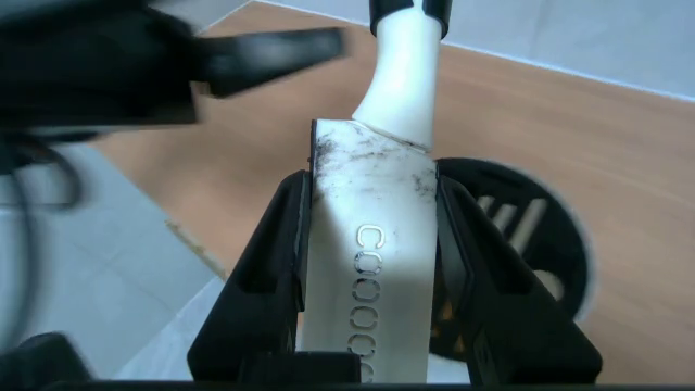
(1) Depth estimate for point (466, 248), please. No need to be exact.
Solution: 10 cm
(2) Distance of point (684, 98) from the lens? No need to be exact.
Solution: 52 cm
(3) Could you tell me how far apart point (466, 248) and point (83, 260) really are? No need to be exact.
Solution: 114 cm
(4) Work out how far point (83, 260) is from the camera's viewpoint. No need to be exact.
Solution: 95 cm
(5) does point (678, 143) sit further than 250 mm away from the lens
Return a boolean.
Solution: true
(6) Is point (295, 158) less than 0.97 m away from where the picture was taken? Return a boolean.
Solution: true
